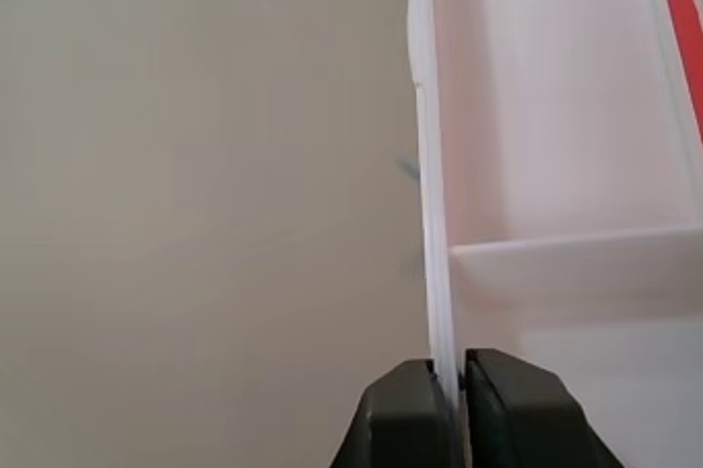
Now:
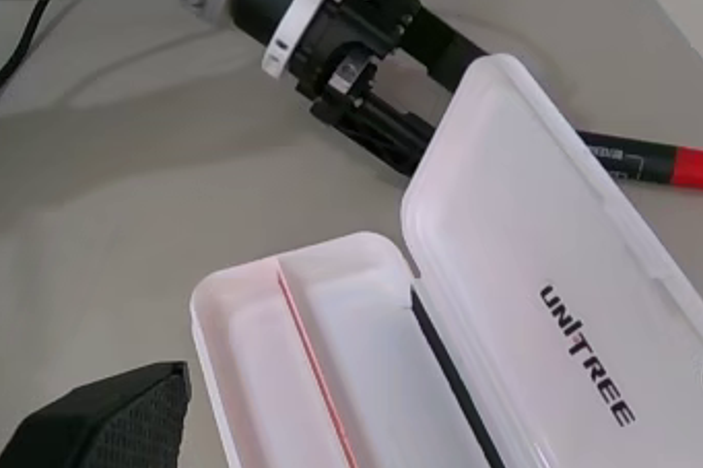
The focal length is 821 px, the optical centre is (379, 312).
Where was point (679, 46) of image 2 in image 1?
out of view
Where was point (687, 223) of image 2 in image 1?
out of view
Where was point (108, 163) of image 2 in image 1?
out of view
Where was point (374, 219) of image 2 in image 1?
out of view
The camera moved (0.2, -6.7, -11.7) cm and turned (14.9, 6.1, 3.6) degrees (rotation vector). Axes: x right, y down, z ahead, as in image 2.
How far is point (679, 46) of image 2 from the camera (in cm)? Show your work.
Match in image 1: out of view, so can't triangulate
Depth by eye ≈ 46.9 cm
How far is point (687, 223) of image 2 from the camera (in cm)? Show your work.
Match in image 1: out of view, so can't triangulate
Depth by eye ≈ 38.1 cm
